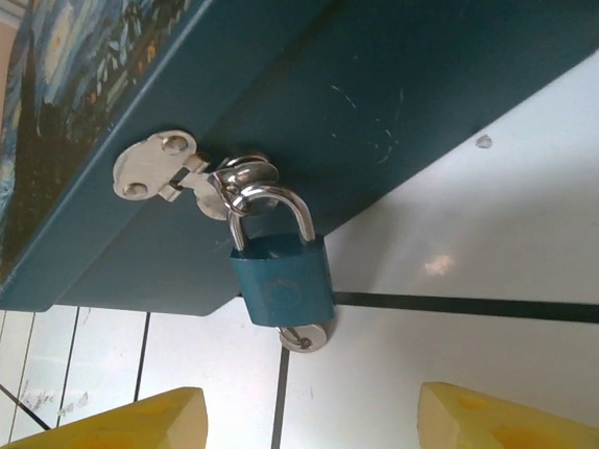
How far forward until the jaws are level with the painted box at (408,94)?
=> 2.6 cm
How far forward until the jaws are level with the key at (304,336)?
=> 3.3 cm
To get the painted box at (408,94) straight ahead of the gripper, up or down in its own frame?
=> up
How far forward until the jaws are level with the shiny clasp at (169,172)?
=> 1.6 cm
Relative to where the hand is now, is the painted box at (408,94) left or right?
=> right
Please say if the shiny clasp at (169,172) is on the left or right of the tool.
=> left
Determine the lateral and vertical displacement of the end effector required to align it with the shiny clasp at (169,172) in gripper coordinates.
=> left by 3.0 cm / up by 5.0 cm
